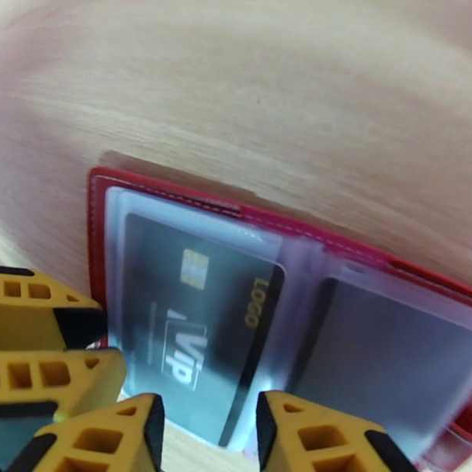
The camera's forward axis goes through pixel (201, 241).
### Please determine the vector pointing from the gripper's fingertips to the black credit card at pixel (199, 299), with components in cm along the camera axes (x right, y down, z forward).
-0.5, -3.2, 1.2

